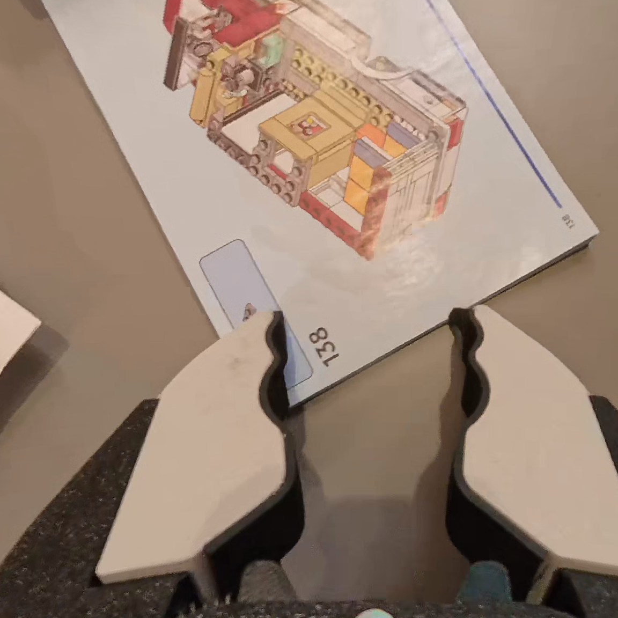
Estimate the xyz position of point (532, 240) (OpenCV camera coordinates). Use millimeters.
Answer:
(77, -23, 139)

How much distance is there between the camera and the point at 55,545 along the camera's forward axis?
2.66 inches

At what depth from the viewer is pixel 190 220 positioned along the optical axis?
0.537 ft

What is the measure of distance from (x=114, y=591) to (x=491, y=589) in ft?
0.166

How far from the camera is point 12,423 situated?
165mm

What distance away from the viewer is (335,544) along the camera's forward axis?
0.446ft

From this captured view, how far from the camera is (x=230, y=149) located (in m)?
0.165

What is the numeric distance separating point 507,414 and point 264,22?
0.535ft

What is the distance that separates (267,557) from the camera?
72mm

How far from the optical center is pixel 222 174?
0.164 m

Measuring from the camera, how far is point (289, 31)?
0.169 m

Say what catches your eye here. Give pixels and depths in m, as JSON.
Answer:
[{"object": "open instruction booklet", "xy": [308, 108], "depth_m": 0.163}, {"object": "open pale-blue building-instruction booklet", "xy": [286, 141], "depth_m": 0.162}]

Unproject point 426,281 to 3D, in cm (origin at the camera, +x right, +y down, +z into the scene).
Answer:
(4.1, -0.9, 14.4)
